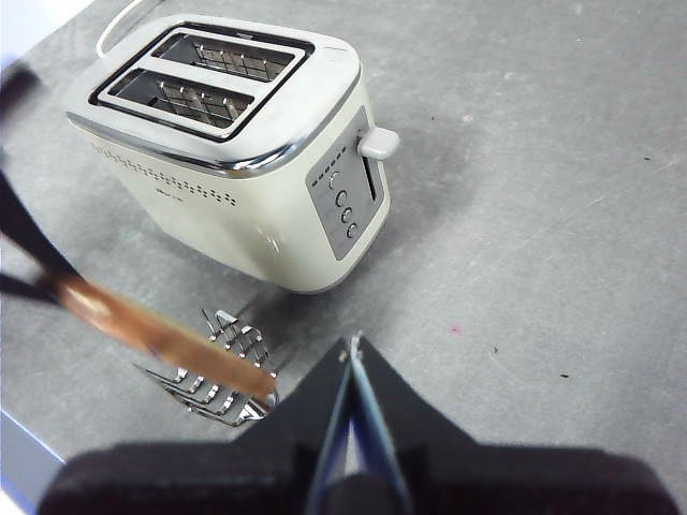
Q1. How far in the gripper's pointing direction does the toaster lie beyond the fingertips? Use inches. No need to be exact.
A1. 8

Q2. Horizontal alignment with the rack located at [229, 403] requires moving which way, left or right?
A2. left

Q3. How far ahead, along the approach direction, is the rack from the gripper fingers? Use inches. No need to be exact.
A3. 9

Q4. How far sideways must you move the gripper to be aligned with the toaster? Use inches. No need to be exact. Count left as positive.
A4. 3

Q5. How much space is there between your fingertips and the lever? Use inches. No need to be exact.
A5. 11

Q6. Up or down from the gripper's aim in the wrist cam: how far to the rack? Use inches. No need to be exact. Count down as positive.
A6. 8

